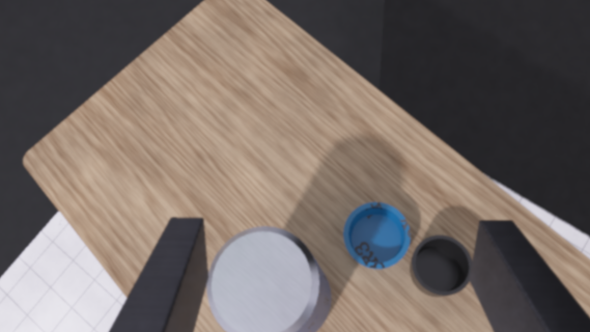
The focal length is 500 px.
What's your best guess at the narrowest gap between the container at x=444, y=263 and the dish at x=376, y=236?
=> approximately 5 mm
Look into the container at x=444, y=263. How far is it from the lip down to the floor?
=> approximately 33 mm
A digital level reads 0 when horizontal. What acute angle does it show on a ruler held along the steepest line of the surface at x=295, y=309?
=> approximately 0 deg
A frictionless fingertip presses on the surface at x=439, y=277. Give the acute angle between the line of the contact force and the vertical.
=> approximately 0 deg
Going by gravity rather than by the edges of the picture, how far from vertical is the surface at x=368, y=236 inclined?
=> approximately 90 deg
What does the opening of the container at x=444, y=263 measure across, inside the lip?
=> approximately 37 mm
